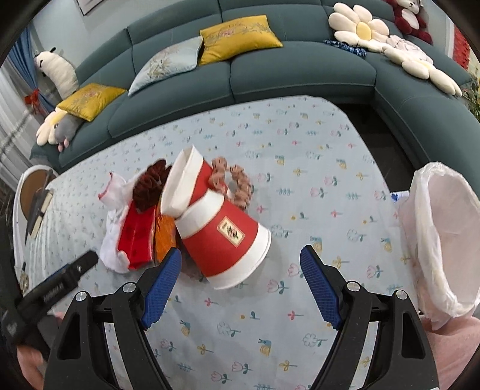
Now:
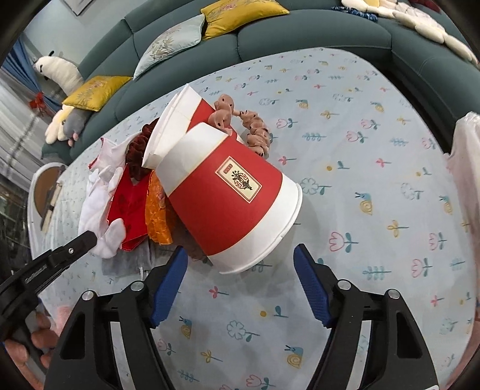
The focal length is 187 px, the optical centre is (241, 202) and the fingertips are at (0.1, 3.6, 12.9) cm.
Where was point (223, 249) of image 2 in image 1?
[217, 274]
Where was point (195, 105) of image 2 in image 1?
[199, 166]
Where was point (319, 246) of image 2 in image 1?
[281, 272]
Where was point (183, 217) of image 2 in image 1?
[193, 255]
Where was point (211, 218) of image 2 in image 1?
[211, 255]
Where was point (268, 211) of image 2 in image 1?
[247, 251]
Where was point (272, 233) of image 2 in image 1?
[249, 265]
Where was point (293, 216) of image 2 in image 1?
[264, 253]
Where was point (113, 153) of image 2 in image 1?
[123, 189]
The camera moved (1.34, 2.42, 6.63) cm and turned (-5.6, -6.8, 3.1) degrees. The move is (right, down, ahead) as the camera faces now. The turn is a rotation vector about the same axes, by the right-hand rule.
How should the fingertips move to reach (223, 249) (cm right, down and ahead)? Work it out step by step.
In image 1: (217, 274)
Lens distortion: small
Corrected for the turn = (217, 274) rotated by (5.6, 6.8, -3.1) degrees = (243, 254)
Parallax in x = 243 - 223 = 20 px
Pixels from centre = 243 - 241 = 2 px
Depth = (focal length * move right - pixels from centre * move ahead) / parallax = (187 * 1.34 - 2 * 6.63) / 20 = (250.58 - 13.26) / 20 = 237.32 / 20 = 11.9 cm
Right of the camera = (x - centre x) * depth / focal length = (223 - 241) * 11.9 / 187 = -1.1 cm
Down from the camera = (y - centre y) * depth / focal length = (249 - 202) * 11.9 / 187 = 3.0 cm
From the fingertips = (right, down, depth) - fingertips = (-1.1, 3.0, 11.9) - (0.1, 3.6, 12.9) = (-1.2, -0.6, -1.0) cm
Between the fingers? yes
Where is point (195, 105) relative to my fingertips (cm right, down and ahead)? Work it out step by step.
In image 1: (199, 166)
Lens distortion: too large to triangulate
Estimated depth ~ 14.2 cm
Right of the camera ~ -4.0 cm
Down from the camera ~ -8.4 cm
From the fingertips = (right, down, depth) - fingertips = (-4.0, -8.4, 14.2) - (0.1, 3.6, 12.9) = (-4.1, -12.0, 1.3) cm
Between the fingers? no
